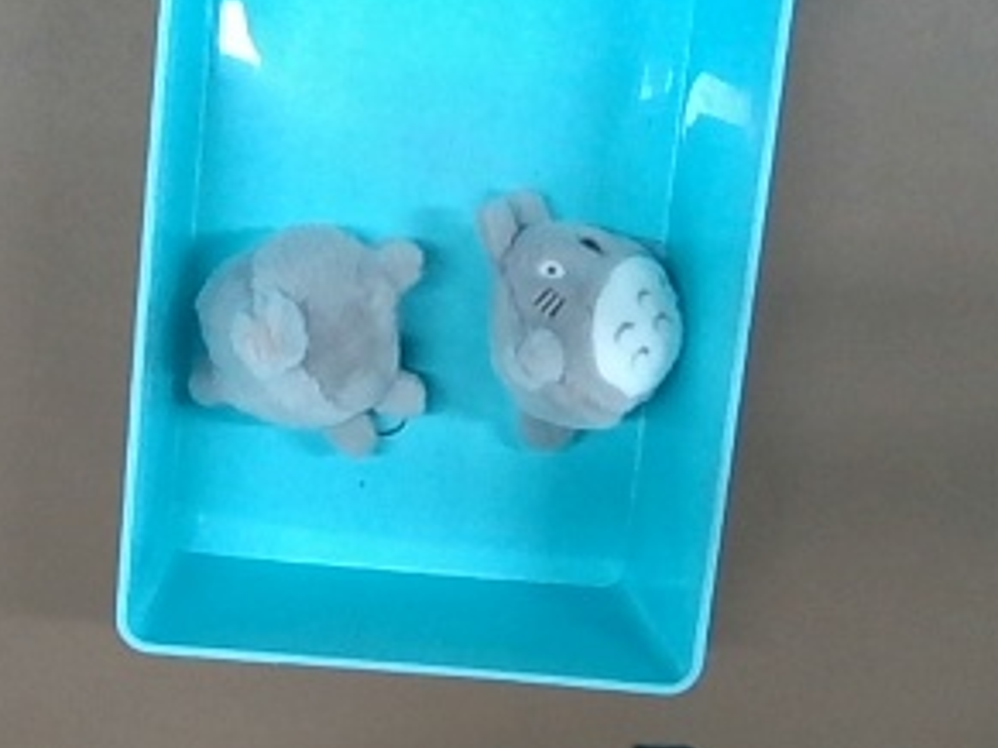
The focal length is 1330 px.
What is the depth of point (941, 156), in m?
0.620
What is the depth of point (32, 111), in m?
0.613
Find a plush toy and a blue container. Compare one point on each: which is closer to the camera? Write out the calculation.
Plush toy: pixel (296, 313), depth ≈ 55.6 cm
Blue container: pixel (396, 46), depth ≈ 61.3 cm
Compare the depths: 55.6 < 61.3
Closer to the camera: plush toy
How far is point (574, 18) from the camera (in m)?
0.612
